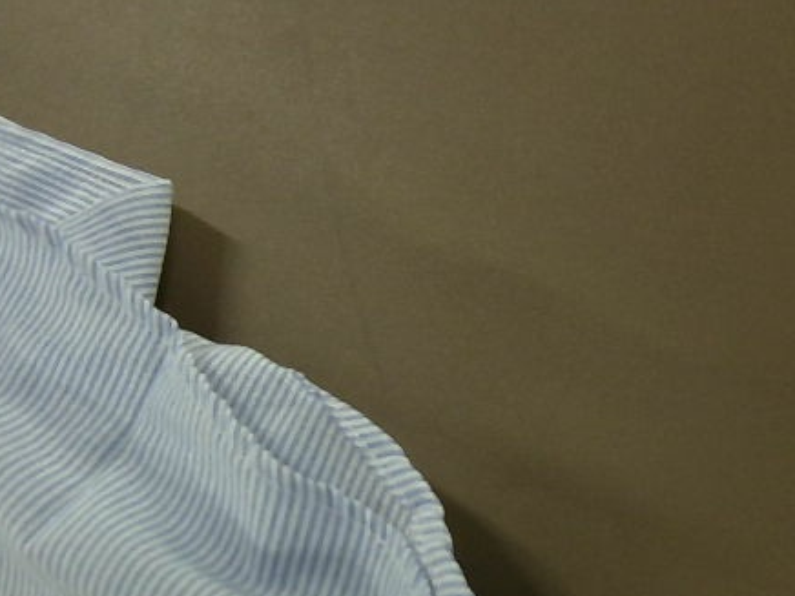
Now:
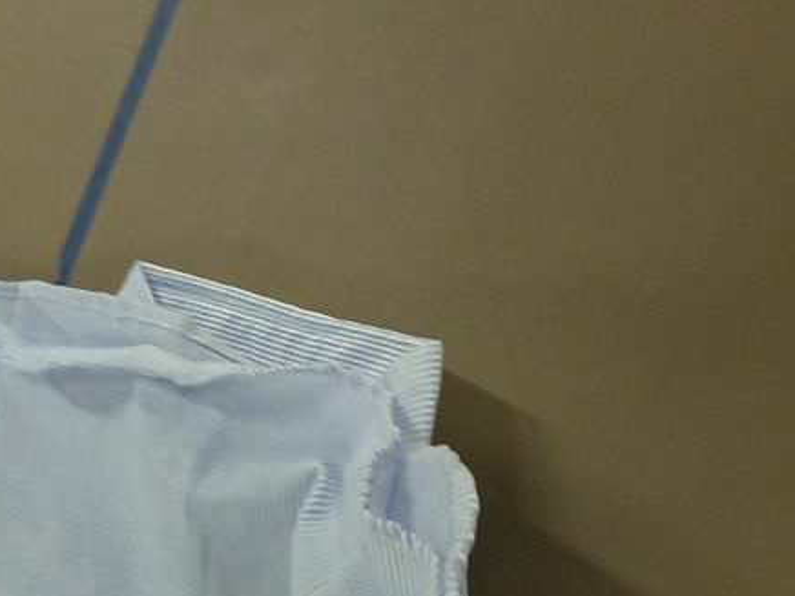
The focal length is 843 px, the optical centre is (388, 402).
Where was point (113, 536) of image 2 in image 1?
out of view
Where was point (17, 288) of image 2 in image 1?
out of view
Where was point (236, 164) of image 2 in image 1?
out of view
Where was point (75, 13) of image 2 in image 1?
out of view
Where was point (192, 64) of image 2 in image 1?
out of view
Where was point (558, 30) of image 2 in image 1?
out of view
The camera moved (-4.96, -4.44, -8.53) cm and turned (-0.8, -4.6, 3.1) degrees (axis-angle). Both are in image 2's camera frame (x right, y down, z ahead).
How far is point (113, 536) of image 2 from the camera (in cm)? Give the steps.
Same point in image 1: out of view, so can't triangulate
Depth ≈ 32.9 cm
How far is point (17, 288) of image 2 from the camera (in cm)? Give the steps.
Same point in image 1: out of view, so can't triangulate
Depth ≈ 36.5 cm
